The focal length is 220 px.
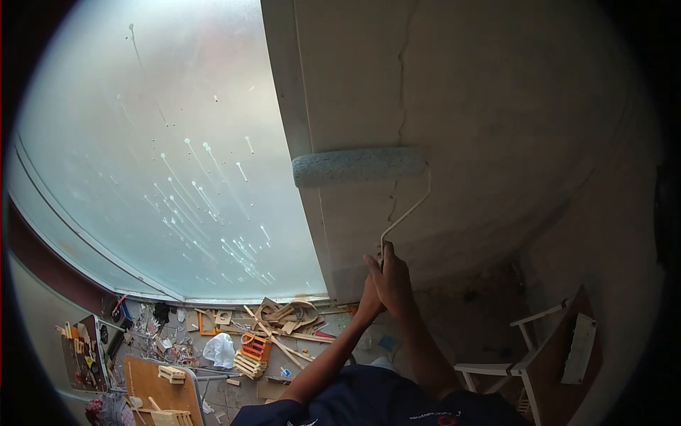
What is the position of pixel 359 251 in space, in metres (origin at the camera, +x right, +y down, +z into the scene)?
(0.064, 0.116, 0.682)

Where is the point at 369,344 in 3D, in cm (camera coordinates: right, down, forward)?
(20.2, 88.5, 127.9)

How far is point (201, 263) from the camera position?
2.823ft

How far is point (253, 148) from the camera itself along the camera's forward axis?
1.367 feet

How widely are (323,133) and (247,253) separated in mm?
648

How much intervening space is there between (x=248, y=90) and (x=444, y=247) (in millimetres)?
929

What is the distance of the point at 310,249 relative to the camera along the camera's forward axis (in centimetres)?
83.6

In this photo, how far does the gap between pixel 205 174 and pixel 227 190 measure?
0.079 m

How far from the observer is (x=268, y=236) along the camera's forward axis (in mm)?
721

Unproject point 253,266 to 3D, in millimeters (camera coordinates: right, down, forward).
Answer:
(-388, 235, 917)

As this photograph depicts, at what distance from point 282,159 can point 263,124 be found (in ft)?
0.319

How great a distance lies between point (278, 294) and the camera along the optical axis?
1403mm

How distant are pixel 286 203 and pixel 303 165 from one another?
26.8 centimetres

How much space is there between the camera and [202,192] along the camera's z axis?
49.5cm

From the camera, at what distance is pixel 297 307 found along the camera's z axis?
138.3cm

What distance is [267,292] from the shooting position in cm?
134.0

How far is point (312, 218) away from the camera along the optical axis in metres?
0.558
